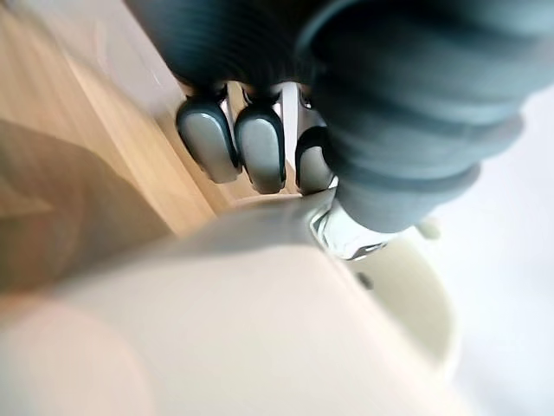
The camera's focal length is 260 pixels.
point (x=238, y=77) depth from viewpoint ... 6.4 cm
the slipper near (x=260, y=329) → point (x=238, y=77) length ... 6.3 cm
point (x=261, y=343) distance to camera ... 6.4 cm
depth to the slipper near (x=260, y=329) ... 6.6 cm
